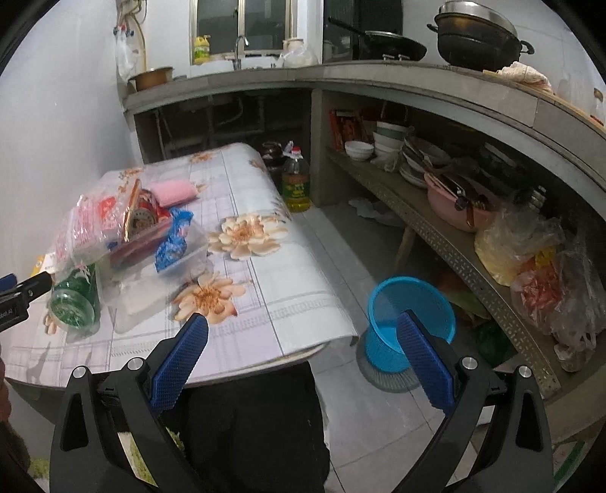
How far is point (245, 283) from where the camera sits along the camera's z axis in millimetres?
273

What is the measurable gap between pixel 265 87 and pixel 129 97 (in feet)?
2.435

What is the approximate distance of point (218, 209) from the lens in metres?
0.407

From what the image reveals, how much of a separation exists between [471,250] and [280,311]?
535mm

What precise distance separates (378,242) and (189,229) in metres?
0.966

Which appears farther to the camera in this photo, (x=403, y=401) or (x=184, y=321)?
(x=403, y=401)

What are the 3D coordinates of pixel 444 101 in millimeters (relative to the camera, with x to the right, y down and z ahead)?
(316, -326, 358)

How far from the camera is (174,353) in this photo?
2.89 inches

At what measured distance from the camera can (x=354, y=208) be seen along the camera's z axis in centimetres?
132.6

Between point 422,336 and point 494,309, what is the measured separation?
517 mm

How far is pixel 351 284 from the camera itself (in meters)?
0.900

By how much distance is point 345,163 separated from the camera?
966mm

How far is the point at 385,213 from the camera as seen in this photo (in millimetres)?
1185

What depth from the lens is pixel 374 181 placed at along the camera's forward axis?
79.4 cm

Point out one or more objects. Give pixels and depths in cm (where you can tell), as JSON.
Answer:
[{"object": "clear plastic container", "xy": [158, 280]}, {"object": "blue basket bin", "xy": [385, 355]}, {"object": "pink cloth", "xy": [174, 192], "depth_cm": 41.4}]

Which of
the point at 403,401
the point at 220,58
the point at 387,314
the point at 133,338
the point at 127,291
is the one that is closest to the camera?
the point at 133,338

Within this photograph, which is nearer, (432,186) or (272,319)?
(272,319)

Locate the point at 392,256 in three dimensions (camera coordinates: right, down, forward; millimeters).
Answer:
(426, 28, 1012)
